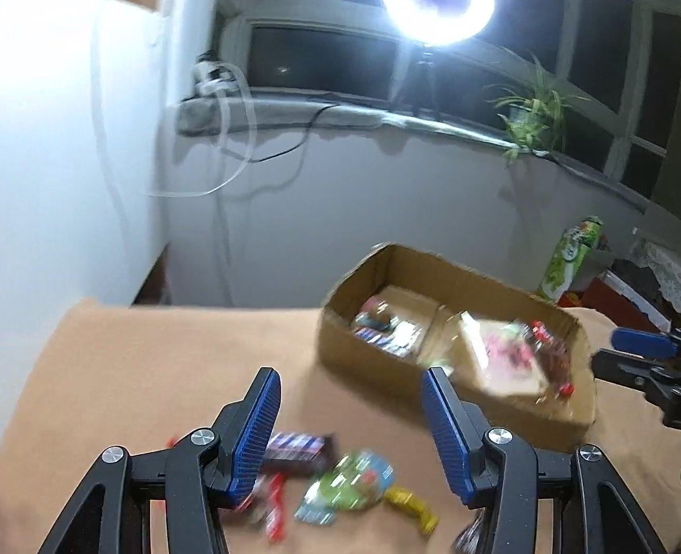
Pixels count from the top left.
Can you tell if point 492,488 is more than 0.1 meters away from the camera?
No.
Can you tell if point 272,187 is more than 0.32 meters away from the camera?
Yes.
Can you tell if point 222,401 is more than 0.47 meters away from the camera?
No.
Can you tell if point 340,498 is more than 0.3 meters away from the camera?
No.
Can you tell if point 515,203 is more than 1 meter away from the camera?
No.
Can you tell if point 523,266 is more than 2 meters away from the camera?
No.
